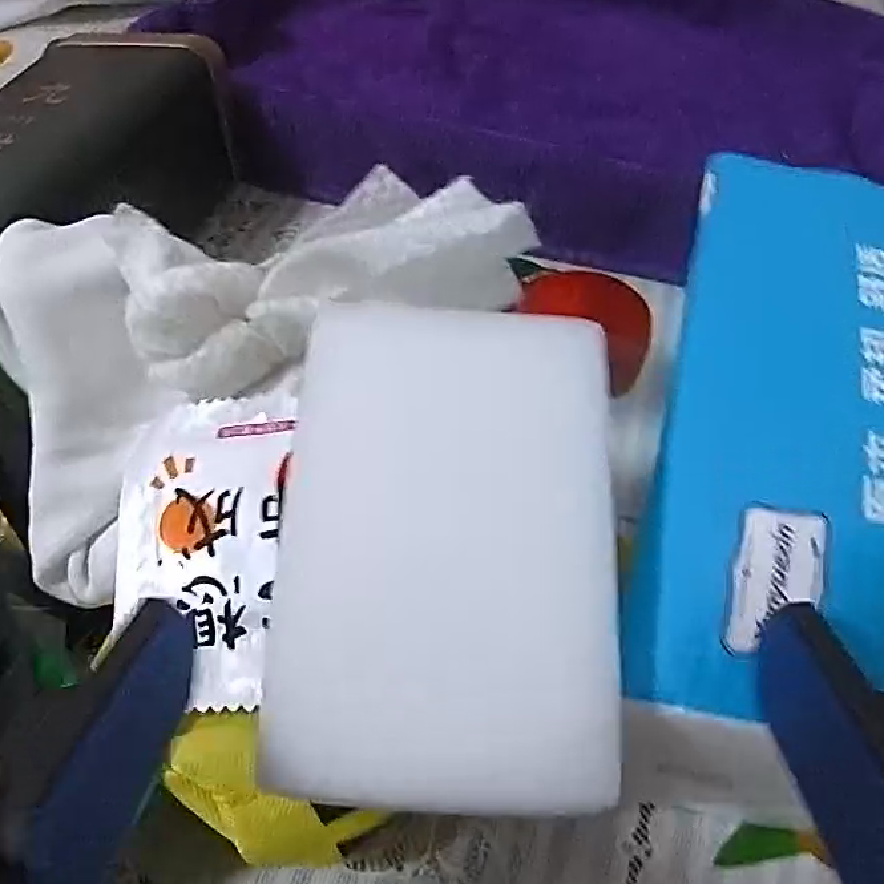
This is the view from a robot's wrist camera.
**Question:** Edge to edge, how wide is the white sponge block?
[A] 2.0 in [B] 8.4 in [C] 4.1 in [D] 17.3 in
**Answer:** A

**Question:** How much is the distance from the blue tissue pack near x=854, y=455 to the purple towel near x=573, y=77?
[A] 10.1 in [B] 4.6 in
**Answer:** A

